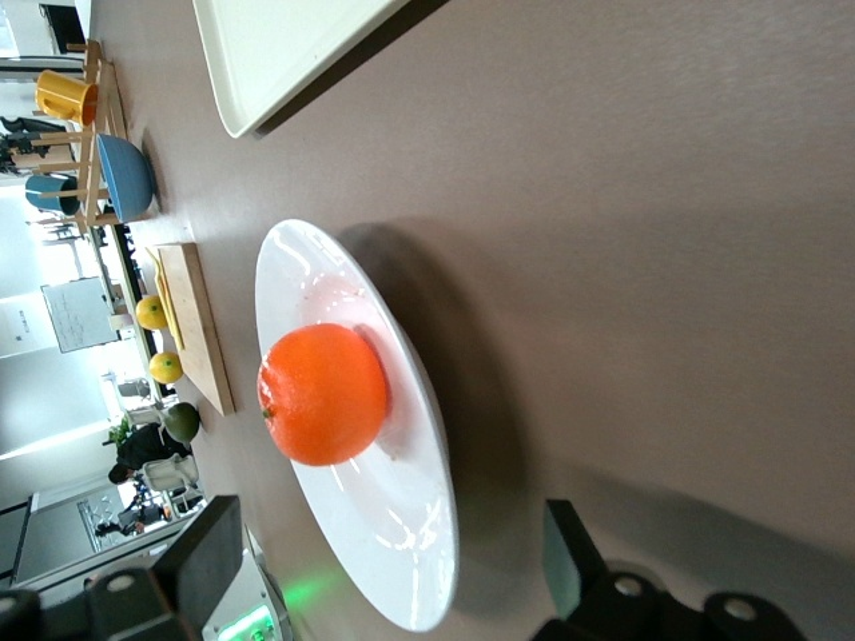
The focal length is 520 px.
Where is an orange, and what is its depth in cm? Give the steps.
Location: (322, 381)
Endpoints: (302, 327), (344, 460)
Size in the image = √((344 − 302)² + (460 − 327)²) = 139 px
Actual size ≈ 7.2 cm
Distance = focal length × actual size ÷ size in the image = 520 × 7.2 ÷ 139 = 26.9 cm
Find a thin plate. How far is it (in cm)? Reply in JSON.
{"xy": [269, 47], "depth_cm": 30.8}
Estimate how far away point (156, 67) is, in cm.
58.6
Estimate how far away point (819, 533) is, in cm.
11.9
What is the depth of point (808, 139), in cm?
10.2
